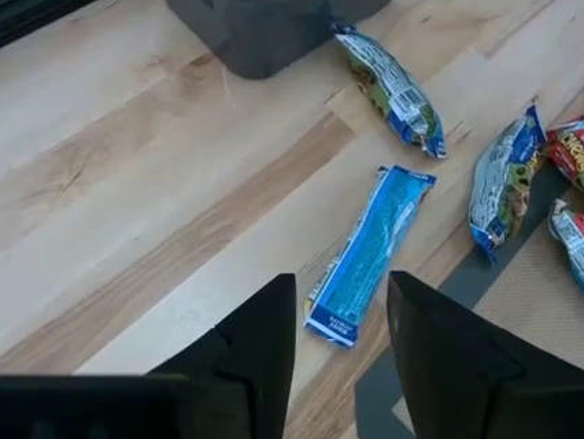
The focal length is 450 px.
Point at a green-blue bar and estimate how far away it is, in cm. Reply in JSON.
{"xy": [391, 92], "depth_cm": 32.9}
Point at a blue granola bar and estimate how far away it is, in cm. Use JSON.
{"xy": [370, 251], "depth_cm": 28.2}
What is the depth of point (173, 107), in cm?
32.7
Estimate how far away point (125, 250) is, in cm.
28.3
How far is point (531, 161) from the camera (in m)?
0.331
